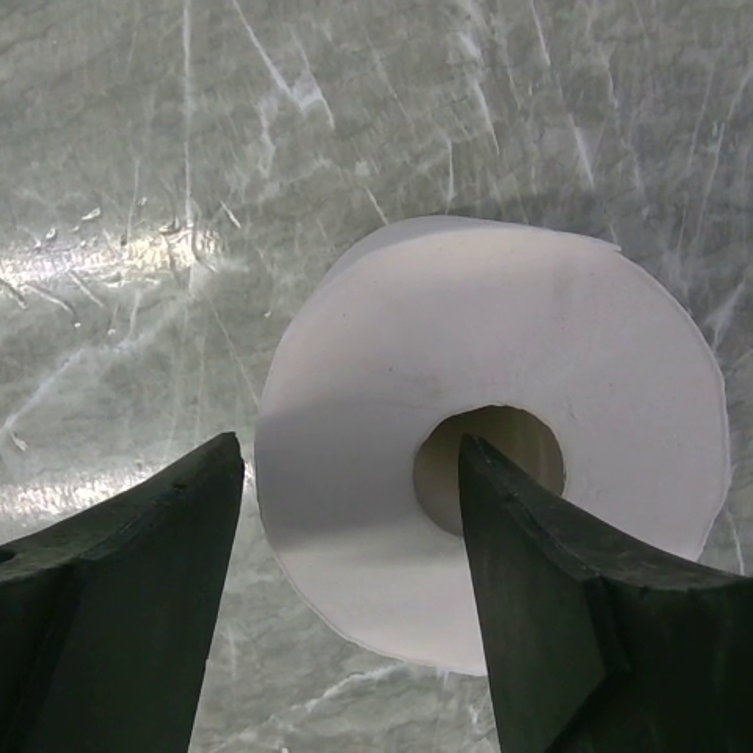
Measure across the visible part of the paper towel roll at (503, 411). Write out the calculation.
Actual size: about 10.4 cm
Endpoints: (271, 540), (684, 312)
Size in the image = sqrt((684 - 271)^2 + (540 - 312)^2) = 472 px
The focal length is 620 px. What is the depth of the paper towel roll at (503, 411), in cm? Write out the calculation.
Distance from the camera = focal length * actual size / size in the image = 620 * 10.4 / 472 = 13.7 cm
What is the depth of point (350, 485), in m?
0.139
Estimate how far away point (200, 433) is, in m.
0.246
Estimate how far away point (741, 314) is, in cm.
23.1
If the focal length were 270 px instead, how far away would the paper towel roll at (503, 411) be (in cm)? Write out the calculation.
Distance from the camera = focal length * actual size / size in the image = 270 * 10.4 / 472 = 5.9 cm
